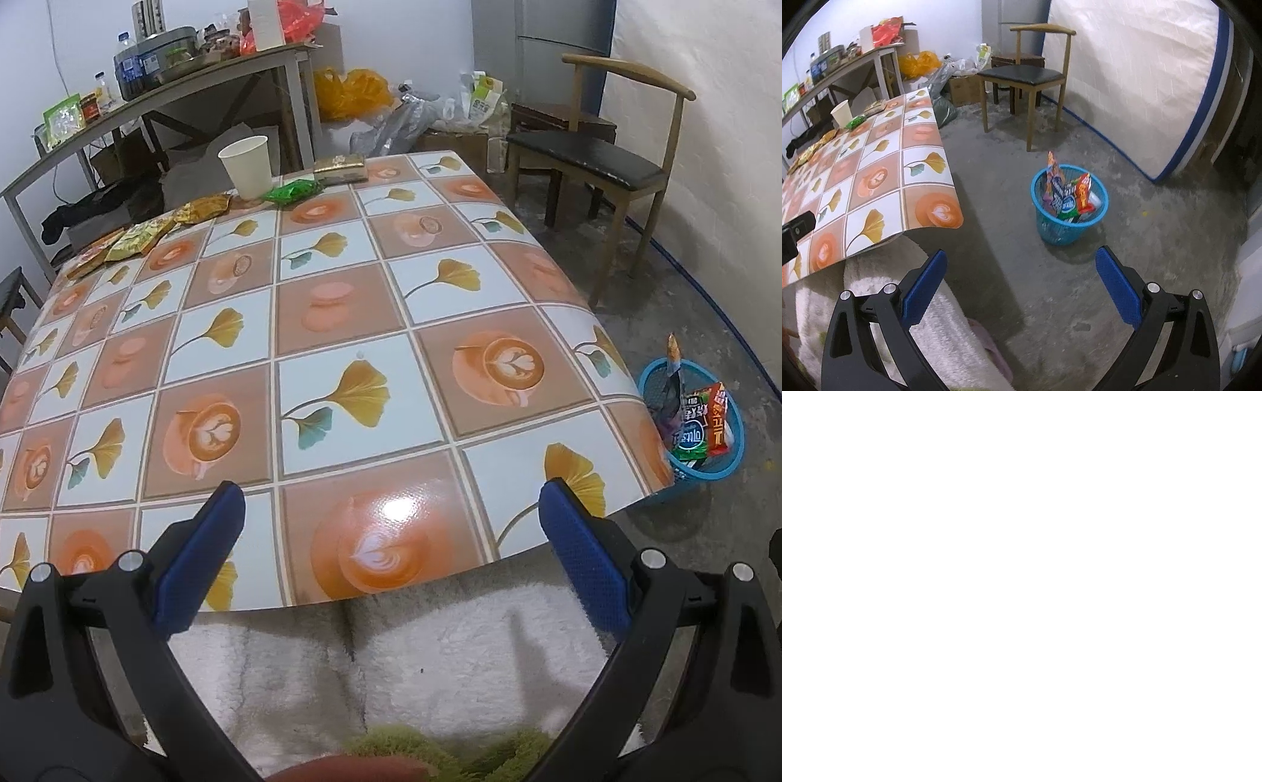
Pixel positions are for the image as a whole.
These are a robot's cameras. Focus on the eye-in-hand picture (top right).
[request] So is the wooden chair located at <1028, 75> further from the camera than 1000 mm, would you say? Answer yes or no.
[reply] no
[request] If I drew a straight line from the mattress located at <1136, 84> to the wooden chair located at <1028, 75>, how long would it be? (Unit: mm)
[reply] 637
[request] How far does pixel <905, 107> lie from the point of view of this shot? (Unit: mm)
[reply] 400
